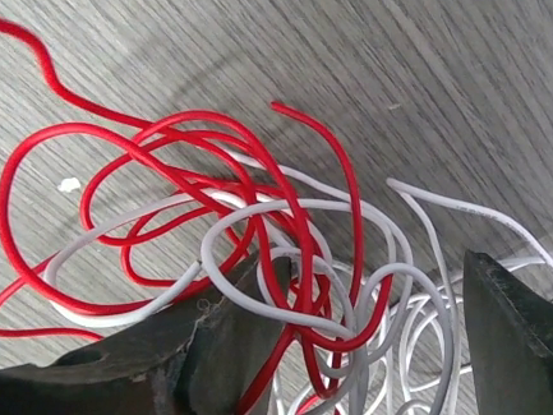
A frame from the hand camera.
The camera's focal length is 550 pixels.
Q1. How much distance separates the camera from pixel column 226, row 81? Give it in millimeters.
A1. 131 mm.

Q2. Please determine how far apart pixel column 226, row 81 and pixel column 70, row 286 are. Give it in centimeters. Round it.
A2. 8 cm.

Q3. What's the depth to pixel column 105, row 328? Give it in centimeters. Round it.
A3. 18 cm.

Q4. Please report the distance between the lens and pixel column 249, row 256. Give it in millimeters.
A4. 144 mm.

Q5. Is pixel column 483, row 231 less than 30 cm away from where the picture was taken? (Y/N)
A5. Y.

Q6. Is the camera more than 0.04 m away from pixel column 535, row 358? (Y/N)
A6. Y.

